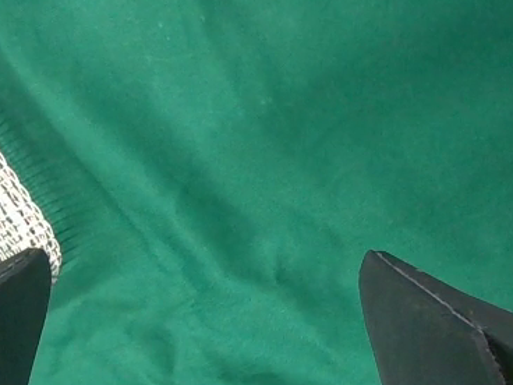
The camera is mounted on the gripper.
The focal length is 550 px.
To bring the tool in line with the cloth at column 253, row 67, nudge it right.
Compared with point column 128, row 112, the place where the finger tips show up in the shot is lower.
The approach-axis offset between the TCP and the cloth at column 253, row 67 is 10.3 centimetres.
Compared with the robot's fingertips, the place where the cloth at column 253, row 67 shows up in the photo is higher.
